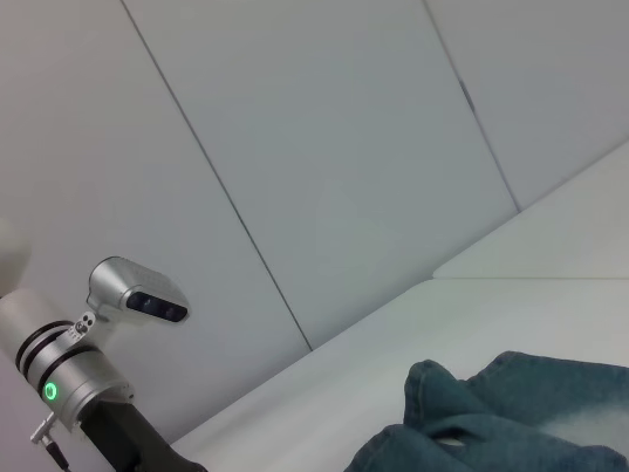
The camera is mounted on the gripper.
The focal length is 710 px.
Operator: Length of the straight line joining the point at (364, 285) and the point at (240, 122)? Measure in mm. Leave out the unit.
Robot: 285
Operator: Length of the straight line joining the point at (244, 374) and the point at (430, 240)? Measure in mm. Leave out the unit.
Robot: 332
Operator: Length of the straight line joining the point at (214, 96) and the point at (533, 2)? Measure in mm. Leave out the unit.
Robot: 526
